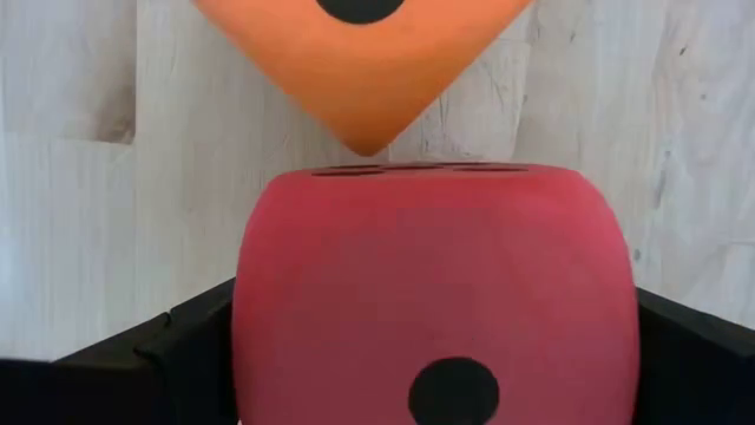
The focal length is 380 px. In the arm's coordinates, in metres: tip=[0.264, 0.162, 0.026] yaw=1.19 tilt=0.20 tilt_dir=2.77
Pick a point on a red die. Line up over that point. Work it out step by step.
Red die: at (432, 294)
Spot straight below the gripper: (417, 280)
Gap right in the image ≈ -0.002 m
Gap up in the image ≈ 0.012 m, ignoring height (the point only appears below the landing spot because of the viewpoint)
Image right, in the arm's axes = (cos(yaw), sin(yaw)) = (cos(1.19), sin(1.19)) = (0.372, 0.928)
Image up, in the arm's axes = (-sin(yaw), cos(yaw)) = (-0.928, 0.372)
Move = gap right × image right + gap up × image up = -0.002 × (0.372, 0.928) + 0.012 × (-0.928, 0.372) = (-0.012, 0.003) m
Goal = tip + move = (0.264, 0.162) + (-0.012, 0.003) = (0.252, 0.165) m
Distance to move = √((-0.012)² + 0.003²) = 0.012 m
Lined up before the move (within 0.02 m)? 0.012 < 0.02, so yes
